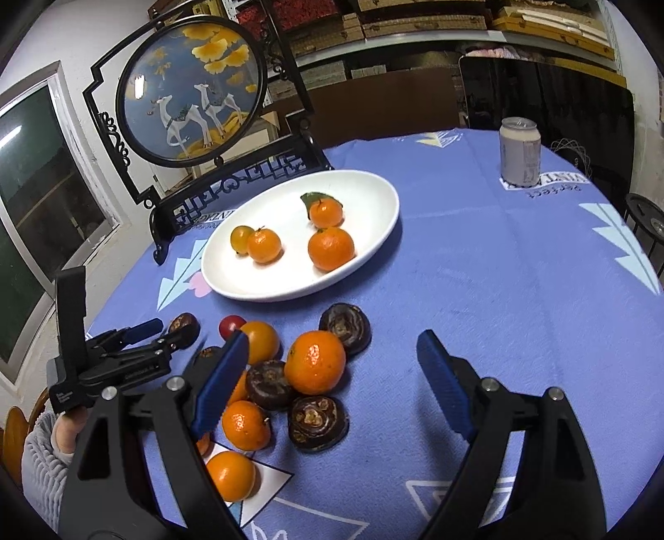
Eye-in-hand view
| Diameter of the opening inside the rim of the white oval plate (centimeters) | 24.7 |
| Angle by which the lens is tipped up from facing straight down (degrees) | 49 |
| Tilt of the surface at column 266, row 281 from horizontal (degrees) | 2 |
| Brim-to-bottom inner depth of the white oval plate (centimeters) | 3.0 |
